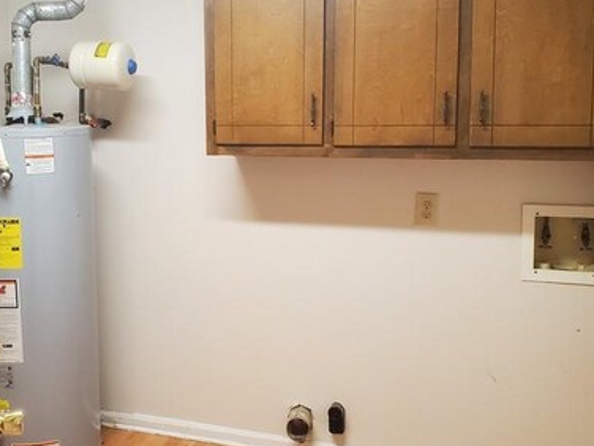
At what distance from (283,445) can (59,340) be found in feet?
3.37

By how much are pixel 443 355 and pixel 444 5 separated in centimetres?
132

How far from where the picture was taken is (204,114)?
9.57ft

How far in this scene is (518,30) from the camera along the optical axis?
7.49 ft

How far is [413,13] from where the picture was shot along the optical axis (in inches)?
93.0

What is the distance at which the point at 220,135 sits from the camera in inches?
103

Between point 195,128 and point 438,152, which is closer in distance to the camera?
point 438,152

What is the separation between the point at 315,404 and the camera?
2978 millimetres

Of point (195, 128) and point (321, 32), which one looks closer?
point (321, 32)

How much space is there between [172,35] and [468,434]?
6.50 ft

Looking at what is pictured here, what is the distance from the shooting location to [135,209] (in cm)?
308

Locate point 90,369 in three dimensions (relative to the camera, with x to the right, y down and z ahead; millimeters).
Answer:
(-841, 594, 2877)

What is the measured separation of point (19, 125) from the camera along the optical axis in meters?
2.66

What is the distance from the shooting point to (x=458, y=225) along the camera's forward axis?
271 cm

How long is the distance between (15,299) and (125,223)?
61cm

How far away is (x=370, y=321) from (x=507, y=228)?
0.65 m

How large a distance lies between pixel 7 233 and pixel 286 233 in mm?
1091

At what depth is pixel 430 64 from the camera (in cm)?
237

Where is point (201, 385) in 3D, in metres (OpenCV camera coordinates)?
(-0.42, 0.71, 3.12)

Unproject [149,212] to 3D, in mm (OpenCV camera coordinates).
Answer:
(-646, -45, 3062)
